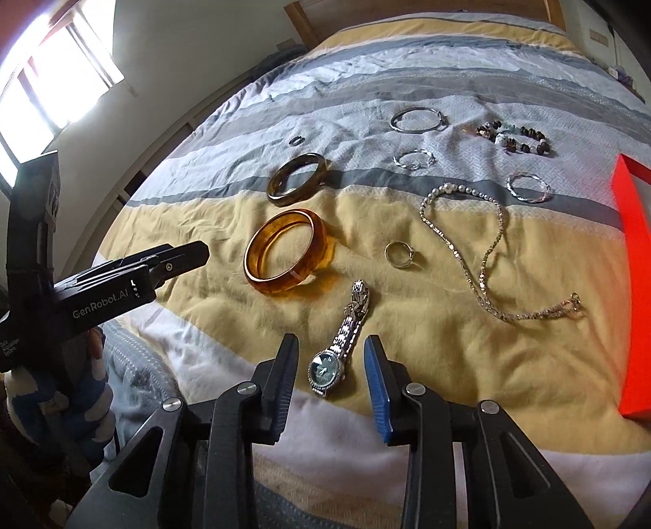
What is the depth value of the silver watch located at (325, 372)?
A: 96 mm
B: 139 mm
B
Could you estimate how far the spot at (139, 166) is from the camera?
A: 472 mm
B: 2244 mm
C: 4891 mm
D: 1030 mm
D
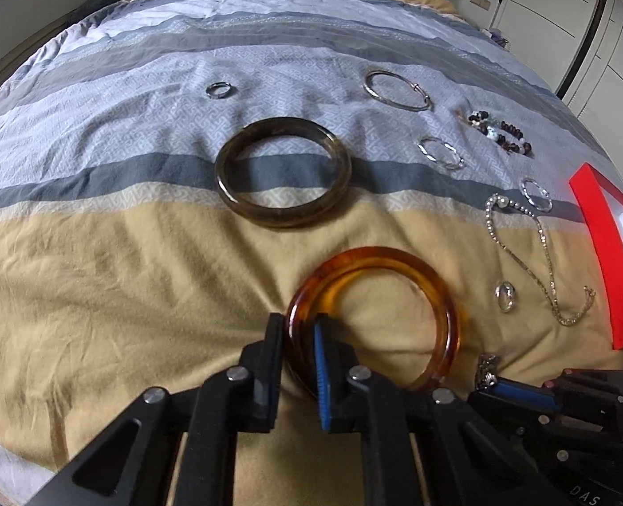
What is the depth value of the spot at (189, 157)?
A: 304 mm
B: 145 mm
B
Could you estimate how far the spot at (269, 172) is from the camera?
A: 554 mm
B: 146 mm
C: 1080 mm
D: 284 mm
B
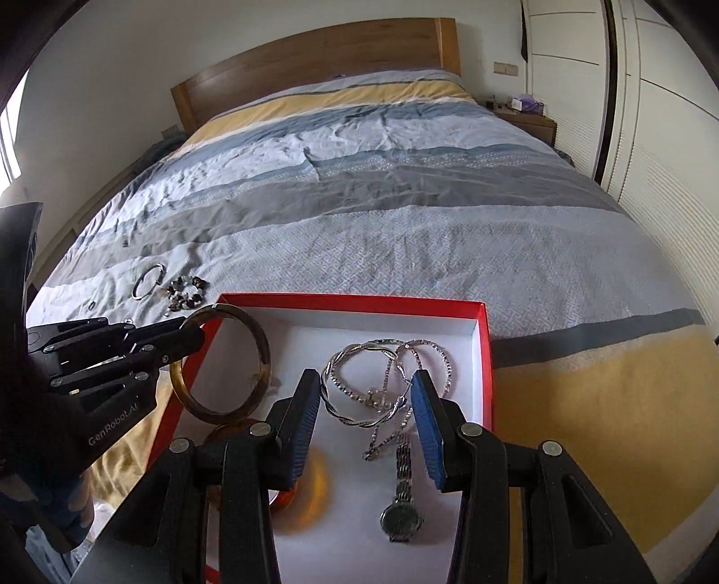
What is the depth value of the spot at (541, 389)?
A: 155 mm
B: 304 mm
A
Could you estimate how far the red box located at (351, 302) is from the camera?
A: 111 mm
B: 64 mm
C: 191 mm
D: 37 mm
C
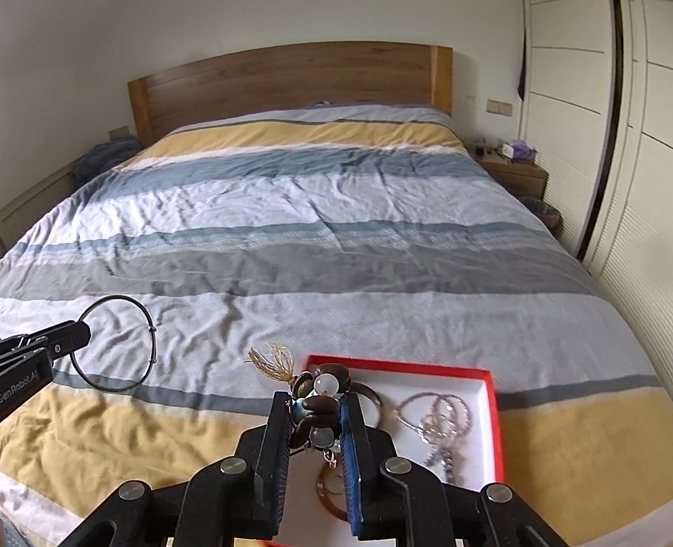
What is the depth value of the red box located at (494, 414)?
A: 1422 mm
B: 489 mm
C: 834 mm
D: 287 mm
D
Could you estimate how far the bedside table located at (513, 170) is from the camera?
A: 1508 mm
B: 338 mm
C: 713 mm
A
